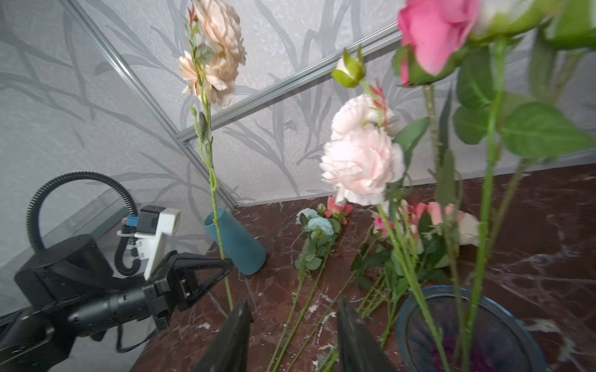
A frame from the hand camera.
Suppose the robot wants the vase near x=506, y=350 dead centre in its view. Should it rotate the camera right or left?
Right
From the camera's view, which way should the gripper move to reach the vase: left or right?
Right
